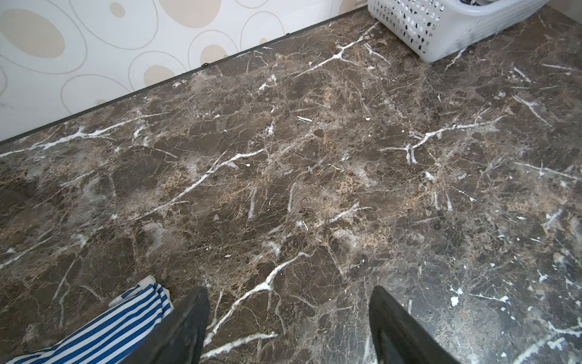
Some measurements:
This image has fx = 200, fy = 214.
* **the point at <502, 187> observed depth:** 28 centimeters
* **the point at <484, 266> distance from viewpoint:** 24 centimeters
* **farther object (the point at <272, 58> | the point at <245, 308>):** the point at <272, 58>
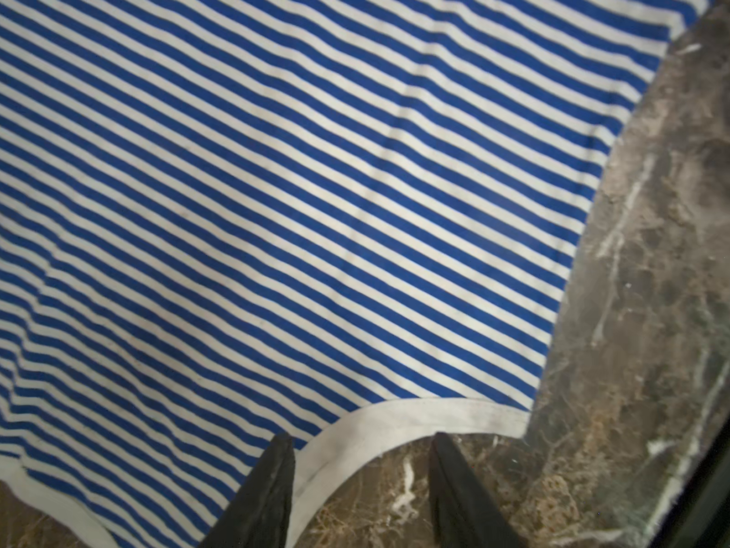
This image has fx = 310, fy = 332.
* **the point at <51, 295> observed depth:** 16 centimeters
* **the point at <141, 132> distance from viewpoint:** 15 centimeters
